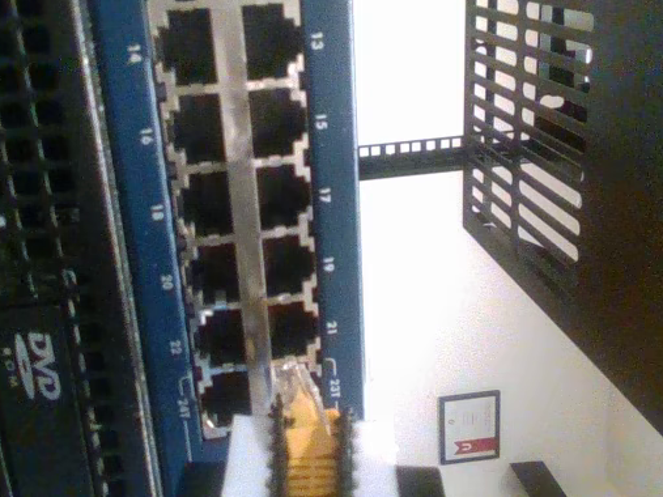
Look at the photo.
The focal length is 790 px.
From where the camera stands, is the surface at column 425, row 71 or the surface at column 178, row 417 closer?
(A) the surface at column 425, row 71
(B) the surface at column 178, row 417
(B) the surface at column 178, row 417
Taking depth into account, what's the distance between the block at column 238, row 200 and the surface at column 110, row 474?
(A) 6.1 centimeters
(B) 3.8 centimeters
(A) 6.1 centimeters
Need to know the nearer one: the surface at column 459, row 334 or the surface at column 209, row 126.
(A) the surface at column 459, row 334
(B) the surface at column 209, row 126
(B) the surface at column 209, row 126
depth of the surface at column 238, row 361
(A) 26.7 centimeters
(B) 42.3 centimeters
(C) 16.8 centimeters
(C) 16.8 centimeters
